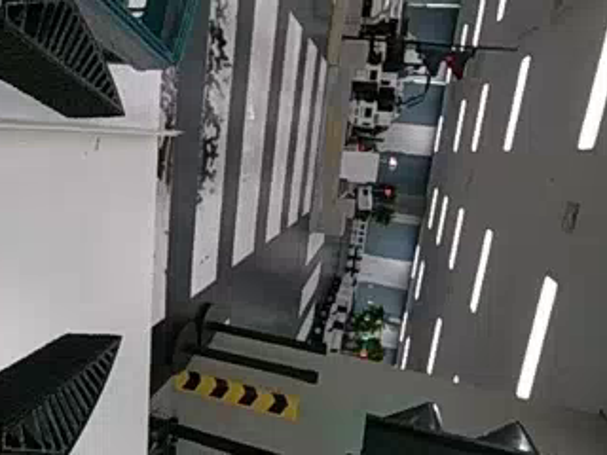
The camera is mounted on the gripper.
Could you tell me how far apart pixel (169, 247) and pixel (486, 203) really are?
577 centimetres
which one closer to camera, pixel (606, 294) or pixel (486, 203)?
pixel (606, 294)
Say how far pixel (249, 291) is from pixel (289, 372).
167 centimetres
